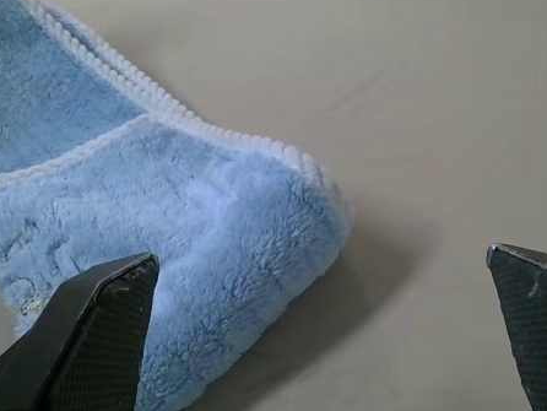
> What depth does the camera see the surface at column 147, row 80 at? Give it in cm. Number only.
23.0
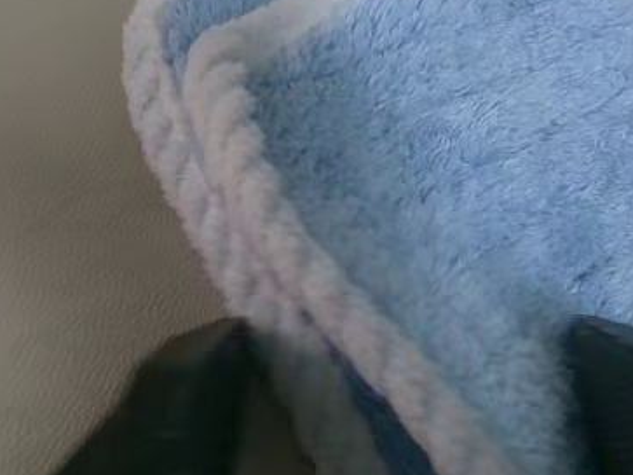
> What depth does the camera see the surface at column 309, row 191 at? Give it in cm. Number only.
9.6
